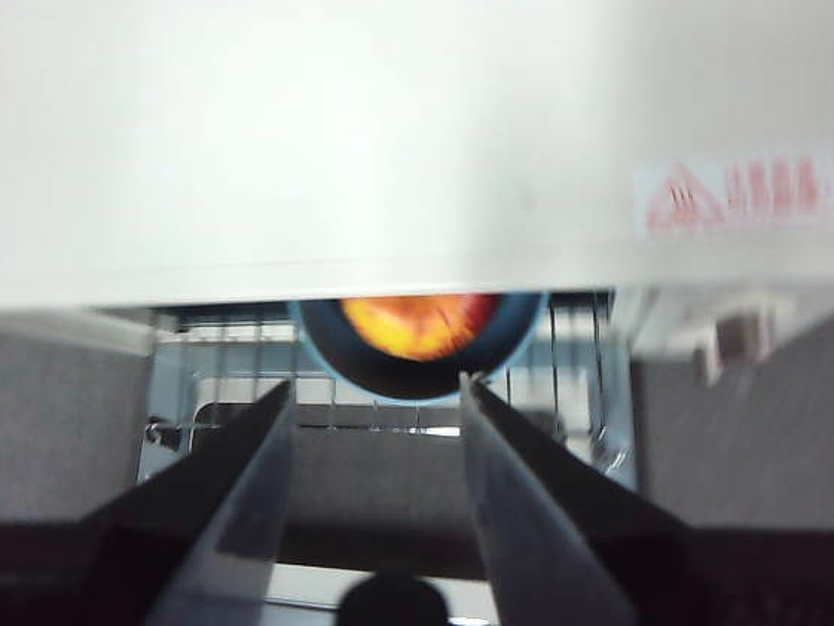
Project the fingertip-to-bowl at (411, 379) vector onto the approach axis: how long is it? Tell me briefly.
Around 15 centimetres forward.

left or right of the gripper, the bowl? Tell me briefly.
Easy: right.

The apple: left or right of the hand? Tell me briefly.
The apple? right.

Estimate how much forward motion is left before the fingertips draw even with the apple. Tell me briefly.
About 14 centimetres along the axis.

